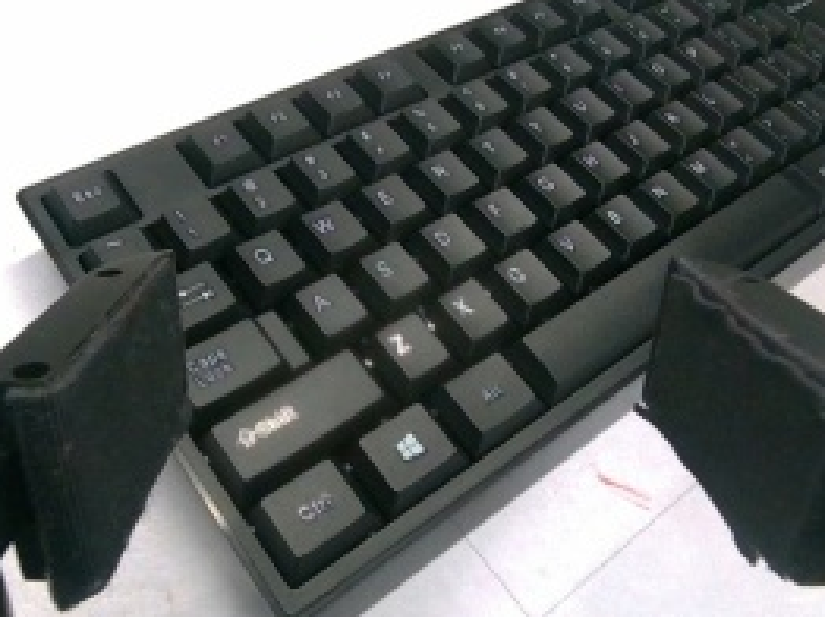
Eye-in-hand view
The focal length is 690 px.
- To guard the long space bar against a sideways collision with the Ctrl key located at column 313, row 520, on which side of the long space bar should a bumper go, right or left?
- left
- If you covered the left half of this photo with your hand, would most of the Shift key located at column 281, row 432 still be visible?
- no
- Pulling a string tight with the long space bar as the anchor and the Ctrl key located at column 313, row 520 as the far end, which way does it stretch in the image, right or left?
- left
